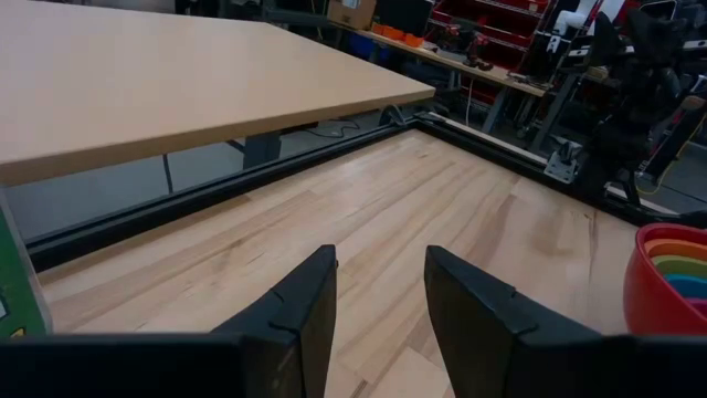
- Which one's nearer, the spot at pixel [651, 38] or the spot at pixel [623, 217]?
- the spot at pixel [651, 38]
- How much farther from the viewer is the spot at pixel [363, 106] than the spot at pixel [304, 347]?
- 70.2 cm
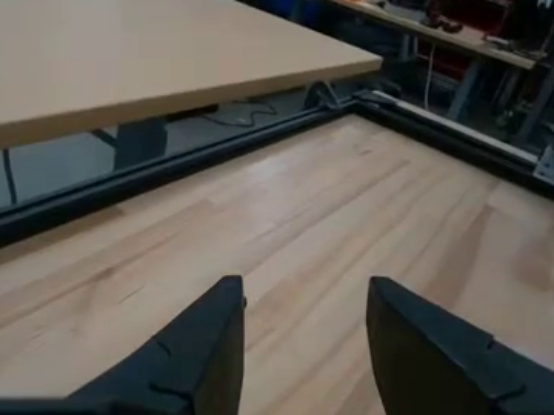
- Which one's nearer, the spot at pixel [108, 62] or the spot at pixel [505, 383]?
- the spot at pixel [505, 383]
- How much farther from the viewer is the spot at pixel [162, 51] than the spot at pixel [517, 360]?
- 65.3 cm
